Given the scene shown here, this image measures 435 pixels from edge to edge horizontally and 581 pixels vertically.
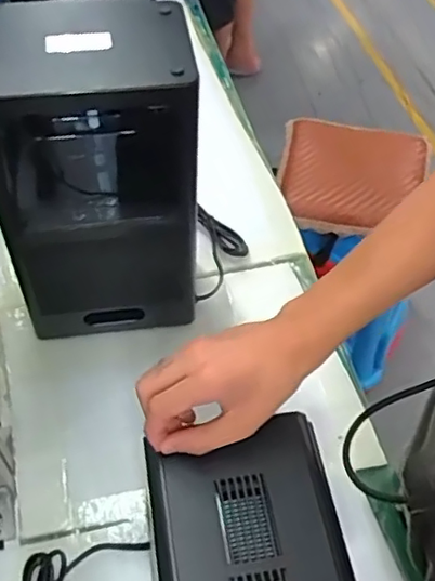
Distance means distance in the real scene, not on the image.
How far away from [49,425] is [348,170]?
0.79 metres

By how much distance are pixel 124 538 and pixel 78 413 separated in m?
0.15

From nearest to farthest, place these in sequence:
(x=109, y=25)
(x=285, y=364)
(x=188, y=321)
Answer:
(x=285, y=364)
(x=109, y=25)
(x=188, y=321)

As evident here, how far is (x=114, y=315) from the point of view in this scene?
0.76 m

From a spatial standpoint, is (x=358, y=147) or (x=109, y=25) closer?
(x=109, y=25)

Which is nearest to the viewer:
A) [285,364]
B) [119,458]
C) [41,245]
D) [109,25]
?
[285,364]

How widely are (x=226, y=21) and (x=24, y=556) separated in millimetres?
1737

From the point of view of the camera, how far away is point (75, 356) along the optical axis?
773mm

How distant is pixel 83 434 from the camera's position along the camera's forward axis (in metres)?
0.72

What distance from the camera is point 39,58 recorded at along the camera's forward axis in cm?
53.0

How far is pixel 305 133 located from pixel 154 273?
742mm

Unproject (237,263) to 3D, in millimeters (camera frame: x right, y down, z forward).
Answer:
(26, -37, 855)

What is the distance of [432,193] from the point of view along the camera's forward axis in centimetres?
43.2

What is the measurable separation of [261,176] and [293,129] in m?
0.30

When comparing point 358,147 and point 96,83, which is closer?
point 96,83

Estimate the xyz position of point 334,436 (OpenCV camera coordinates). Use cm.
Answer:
(13.0, 16.1, 72.6)

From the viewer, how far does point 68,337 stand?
776 millimetres

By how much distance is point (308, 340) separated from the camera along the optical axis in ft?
1.53

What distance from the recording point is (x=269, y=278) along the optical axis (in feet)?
2.76

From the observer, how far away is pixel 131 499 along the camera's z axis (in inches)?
26.55

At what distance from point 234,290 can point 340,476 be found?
25.5 centimetres

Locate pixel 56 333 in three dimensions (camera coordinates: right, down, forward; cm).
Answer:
(-19.1, 5.1, 77.0)

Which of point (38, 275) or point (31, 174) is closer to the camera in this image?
point (38, 275)
